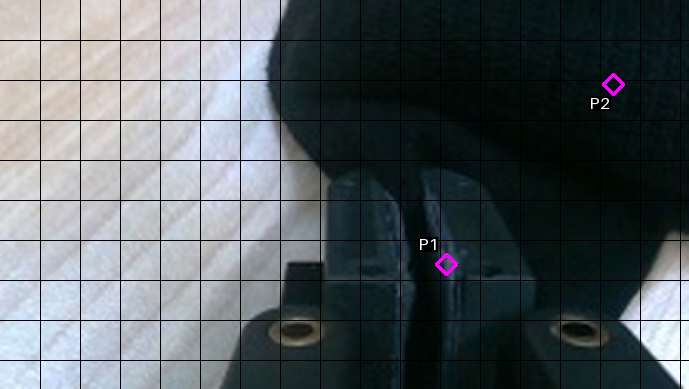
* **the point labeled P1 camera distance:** 80 mm
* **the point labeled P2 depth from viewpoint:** 107 mm
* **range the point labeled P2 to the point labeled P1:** 48 mm
